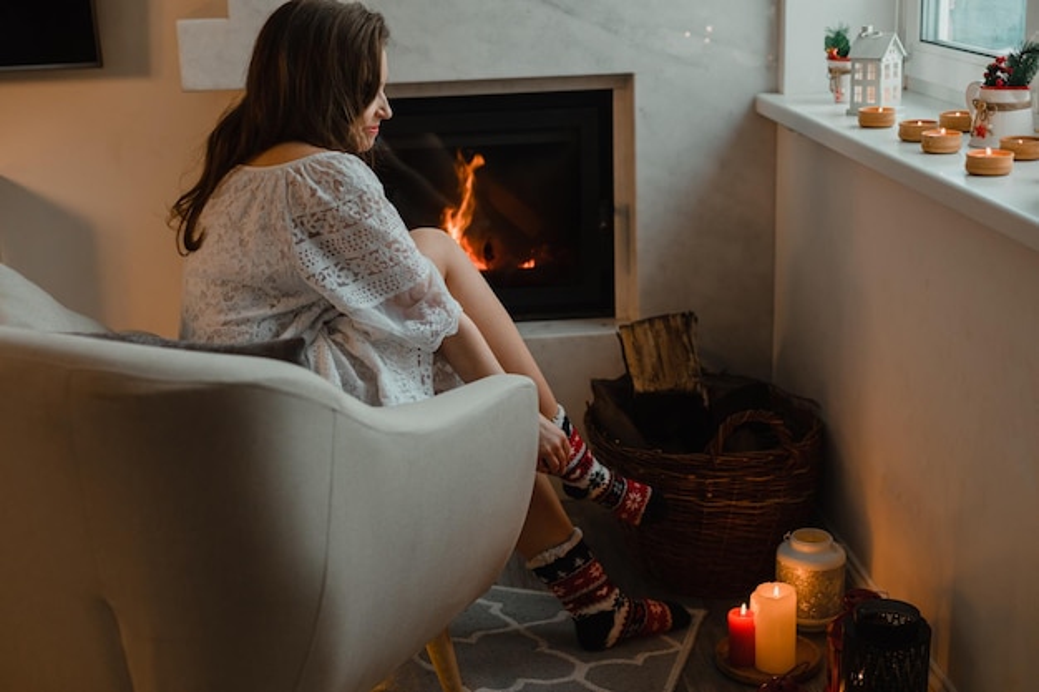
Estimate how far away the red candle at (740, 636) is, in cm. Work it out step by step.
Edge pixels: (740, 604), (743, 669)
Real size ≈ 10.7 cm
Size in the image = sqrt((743 - 740)^2 + (669 - 604)^2) = 65 px
Focal length ≈ 1420 px
Distance = focal length * real size / size in the image = 1420 * 10.7 / 65 = 233.8 cm
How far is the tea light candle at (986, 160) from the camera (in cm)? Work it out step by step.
Edge pixels: (964, 162), (1014, 162)
Real size ≈ 7.0 cm
Size in the image = 1014 - 964 = 50 px
Distance = focal length * real size / size in the image = 1420 * 7.0 / 50 = 198.8 cm
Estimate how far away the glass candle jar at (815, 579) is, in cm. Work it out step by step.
Edge pixels: (811, 527), (811, 631)
Real size ≈ 17.9 cm
Size in the image = 631 - 527 = 104 px
Distance = focal length * real size / size in the image = 1420 * 17.9 / 104 = 244.4 cm
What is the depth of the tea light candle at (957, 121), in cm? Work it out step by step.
Edge pixels: (938, 120), (972, 120)
Real size ≈ 5.7 cm
Size in the image = 972 - 938 = 34 px
Distance = focal length * real size / size in the image = 1420 * 5.7 / 34 = 238.1 cm
